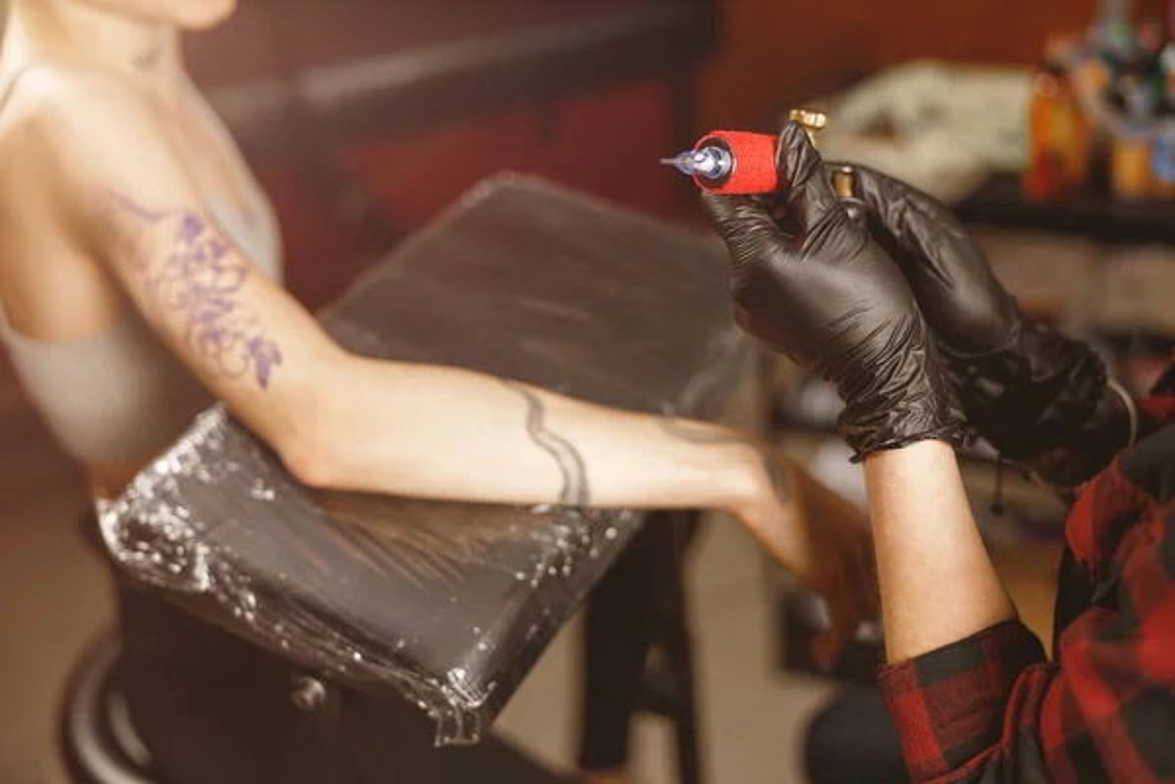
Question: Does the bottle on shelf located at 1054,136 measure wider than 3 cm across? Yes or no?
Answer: Yes.

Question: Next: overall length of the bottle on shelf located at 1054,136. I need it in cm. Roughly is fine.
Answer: End to end, the bottle on shelf located at 1054,136 spans about 14 cm.

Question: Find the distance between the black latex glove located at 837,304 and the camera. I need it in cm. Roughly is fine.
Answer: The distance between the lens and the black latex glove located at 837,304 is 97 cm.

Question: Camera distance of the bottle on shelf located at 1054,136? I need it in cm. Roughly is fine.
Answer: In camera coordinates, the bottle on shelf located at 1054,136 has a depth of 187 cm.

